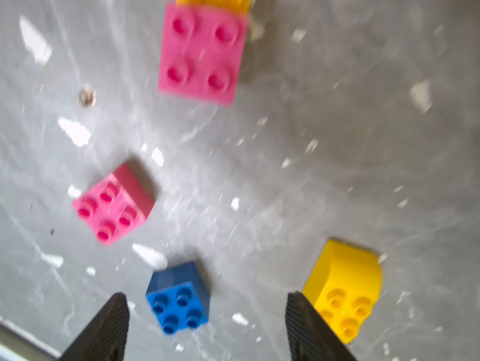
Input: Answer with one object name: which is closer to the gripper's fingertips, the yellow brick at column 343, row 285 or the blue lego brick at column 177, row 295?
Output: blue lego brick
Input: Which is it in the photo: is the pink square brick at column 203, row 32 to the left or to the right of the yellow brick at column 343, row 285?
Output: left
Input: To reach the pink square brick at column 203, row 32, which is stationary, would the yellow brick at column 343, row 285 move closer to the camera or farther from the camera?
Output: closer
Input: Say whether the pink square brick at column 203, row 32 appears up or down from the yellow brick at column 343, row 285 in the image.
Output: up
